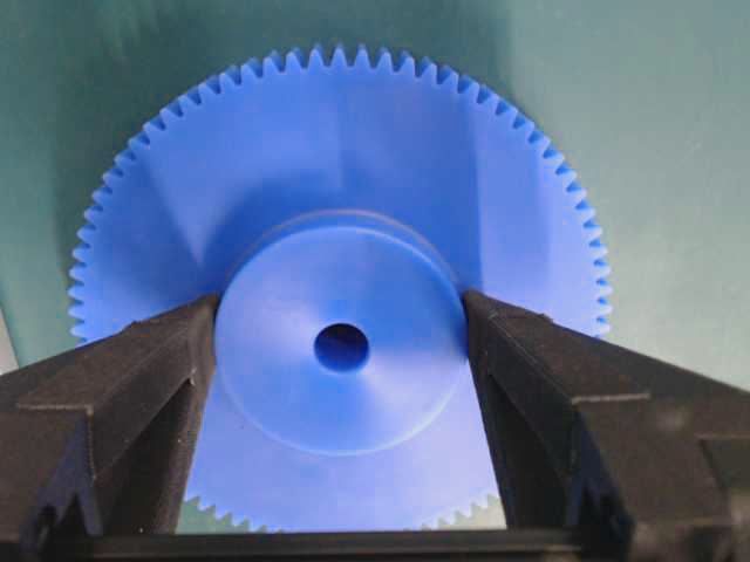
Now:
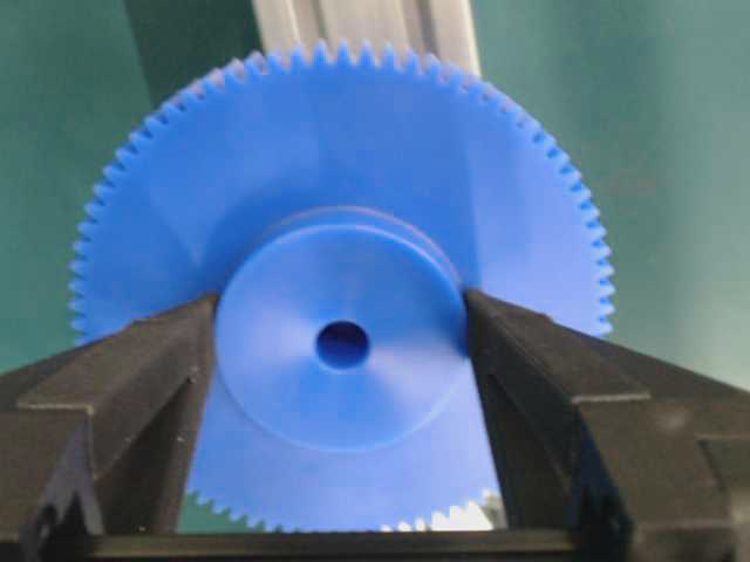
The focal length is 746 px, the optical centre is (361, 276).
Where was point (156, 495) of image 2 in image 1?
on the gripper
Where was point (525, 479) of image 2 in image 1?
on the gripper
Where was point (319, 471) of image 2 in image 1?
out of view
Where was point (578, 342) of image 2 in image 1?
on the gripper
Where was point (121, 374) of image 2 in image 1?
on the gripper
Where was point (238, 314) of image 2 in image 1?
moved
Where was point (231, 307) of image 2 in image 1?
moved
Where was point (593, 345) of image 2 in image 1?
on the gripper
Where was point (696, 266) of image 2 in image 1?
out of view
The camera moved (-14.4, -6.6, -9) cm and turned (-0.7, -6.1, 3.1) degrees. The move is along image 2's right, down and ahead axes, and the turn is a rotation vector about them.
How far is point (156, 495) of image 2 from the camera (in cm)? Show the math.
Same point in image 1: it moves with the camera, so can't triangulate
Estimated depth ~ 13.2 cm
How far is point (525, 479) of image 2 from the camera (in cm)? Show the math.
Same point in image 1: it moves with the camera, so can't triangulate
Estimated depth ~ 13.0 cm
